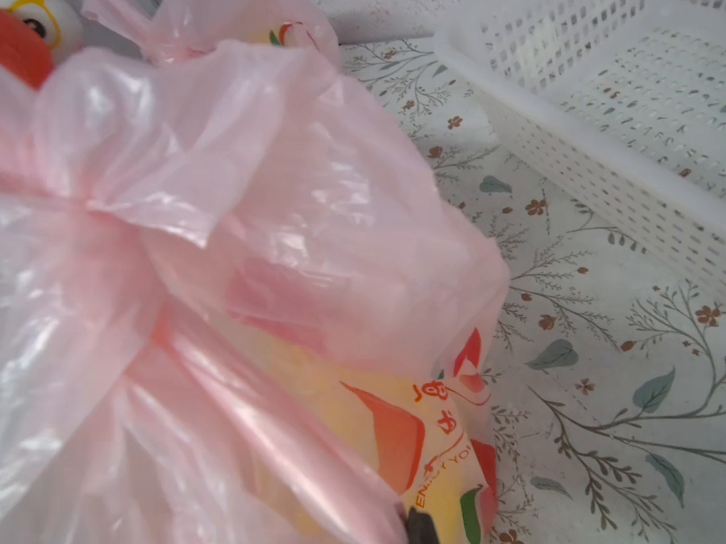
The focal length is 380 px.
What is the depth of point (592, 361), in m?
0.257
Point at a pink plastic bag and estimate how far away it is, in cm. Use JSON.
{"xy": [200, 16], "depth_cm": 35.1}
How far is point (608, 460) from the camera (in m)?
0.230
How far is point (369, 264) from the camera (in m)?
0.097
